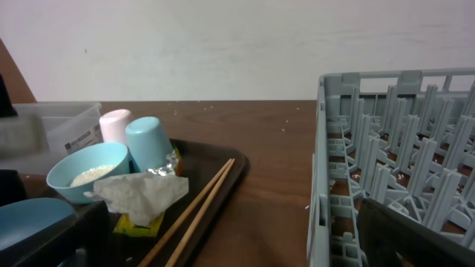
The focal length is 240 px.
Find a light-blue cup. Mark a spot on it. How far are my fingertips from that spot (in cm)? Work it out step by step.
Where the fingertips would meet: pixel (234, 220), depth: about 9.5 cm
Light-blue cup: pixel (151, 147), depth: about 38.2 cm
Forward = object depth - fingertip depth = 38.2 - 9.5 = 28.7 cm
Right of the fingertips: about -13.4 cm
Down from the fingertips: about -1.0 cm
Total distance = sqrt(forward^2 + right^2 + down^2) = sqrt(28.7^2 + (-13.4)^2 + (-1.0)^2) = 31.7 cm
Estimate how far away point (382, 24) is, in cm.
47.1
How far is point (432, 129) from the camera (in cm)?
37.0
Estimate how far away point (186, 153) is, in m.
0.450
